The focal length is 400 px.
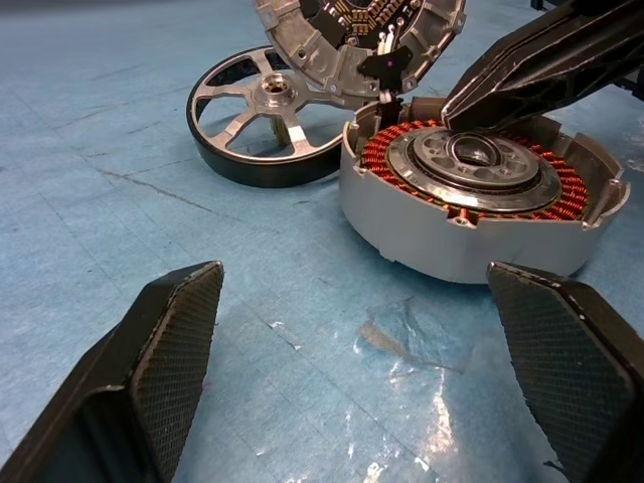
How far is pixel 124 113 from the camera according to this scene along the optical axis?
0.729ft

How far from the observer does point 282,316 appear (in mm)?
120

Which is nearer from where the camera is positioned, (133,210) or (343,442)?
(343,442)

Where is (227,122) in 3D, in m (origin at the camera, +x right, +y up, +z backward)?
(-0.051, 0.068, -0.217)

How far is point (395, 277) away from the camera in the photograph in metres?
0.134

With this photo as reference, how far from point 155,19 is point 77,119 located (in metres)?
0.234

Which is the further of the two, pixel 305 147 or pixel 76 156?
pixel 76 156

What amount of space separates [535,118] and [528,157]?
0.084ft

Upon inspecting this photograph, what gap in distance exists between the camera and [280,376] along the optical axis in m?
0.105

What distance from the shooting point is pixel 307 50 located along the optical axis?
0.488 ft

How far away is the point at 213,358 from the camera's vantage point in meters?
0.108

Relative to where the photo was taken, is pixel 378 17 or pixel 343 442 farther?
pixel 378 17

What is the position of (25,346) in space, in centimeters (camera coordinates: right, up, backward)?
(-8.2, -2.8, -10.9)

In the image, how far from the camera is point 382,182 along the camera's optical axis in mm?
114

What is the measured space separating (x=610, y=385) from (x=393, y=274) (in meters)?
0.077

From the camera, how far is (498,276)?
9.6 centimetres

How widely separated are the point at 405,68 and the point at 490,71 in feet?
0.121
